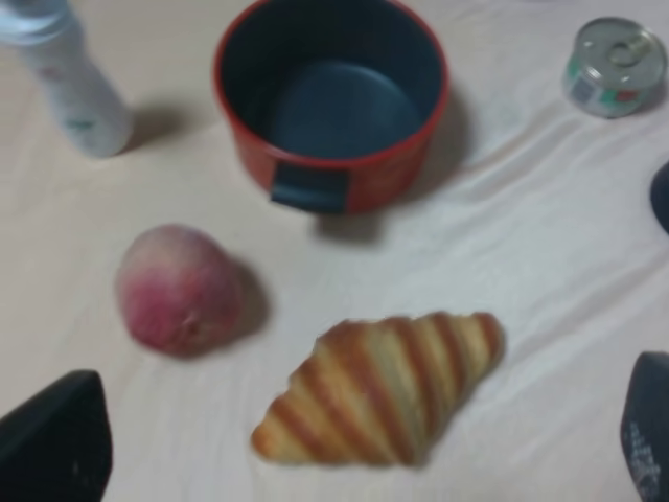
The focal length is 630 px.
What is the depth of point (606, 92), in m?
0.447
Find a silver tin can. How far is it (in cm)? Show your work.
Position in the image: (617, 67)
Endpoints: (600, 117), (632, 21)
Size in pixels = √((632 - 600)² + (117 - 21)²) = 101 px
True size ≈ 7.1 cm
Distance from the camera = focal length · true size / size in pixels = 630 · 7.1 / 101 = 44.3 cm
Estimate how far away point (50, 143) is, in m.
0.447
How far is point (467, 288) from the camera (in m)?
0.404
